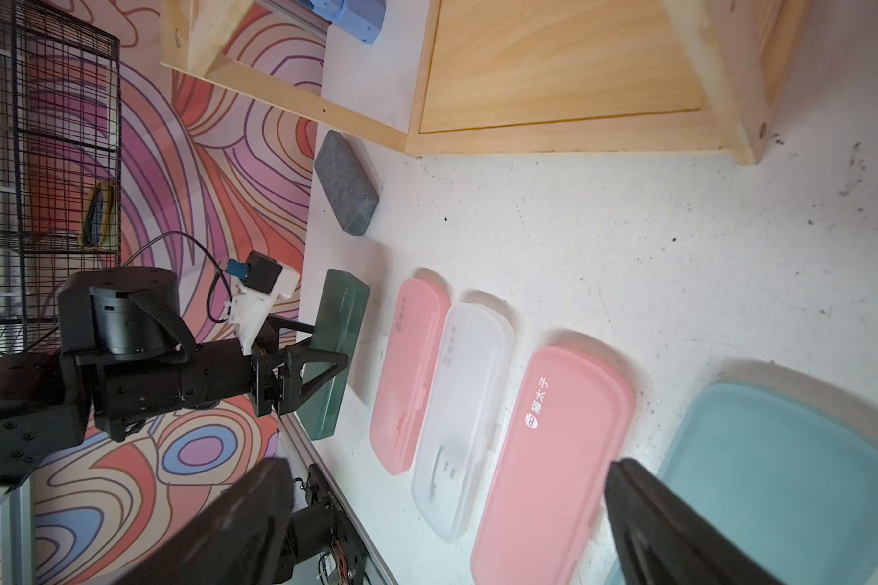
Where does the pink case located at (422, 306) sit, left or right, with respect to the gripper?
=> left
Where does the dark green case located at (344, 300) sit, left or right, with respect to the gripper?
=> left
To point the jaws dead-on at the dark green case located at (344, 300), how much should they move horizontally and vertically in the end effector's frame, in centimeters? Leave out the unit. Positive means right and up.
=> (-14.0, -10.5)
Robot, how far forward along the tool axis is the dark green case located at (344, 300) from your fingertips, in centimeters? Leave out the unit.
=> 29.7
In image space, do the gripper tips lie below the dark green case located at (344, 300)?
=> yes
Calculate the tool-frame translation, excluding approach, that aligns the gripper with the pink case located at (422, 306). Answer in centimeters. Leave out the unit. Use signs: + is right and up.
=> (-3.8, -9.0)
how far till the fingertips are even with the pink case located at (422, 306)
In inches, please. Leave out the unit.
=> 10.1
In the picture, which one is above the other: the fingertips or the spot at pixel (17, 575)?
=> the fingertips
